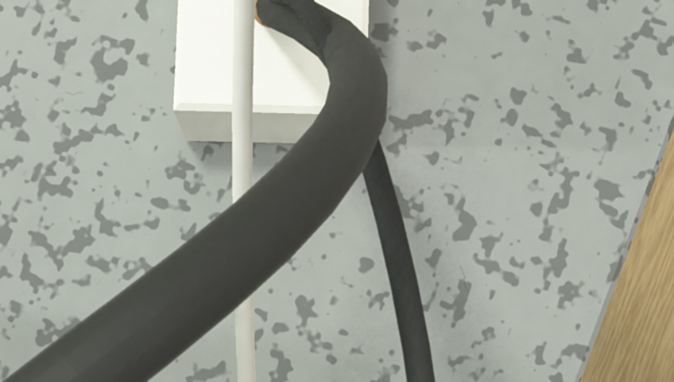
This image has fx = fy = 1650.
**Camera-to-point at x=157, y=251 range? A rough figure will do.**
22 inches.

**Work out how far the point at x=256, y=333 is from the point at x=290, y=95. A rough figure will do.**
3 inches.

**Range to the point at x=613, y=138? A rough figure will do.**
22 inches.

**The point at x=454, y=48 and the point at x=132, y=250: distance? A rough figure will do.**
5 inches.

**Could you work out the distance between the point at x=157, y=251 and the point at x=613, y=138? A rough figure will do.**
6 inches.

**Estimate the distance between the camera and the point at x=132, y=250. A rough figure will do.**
22 inches.

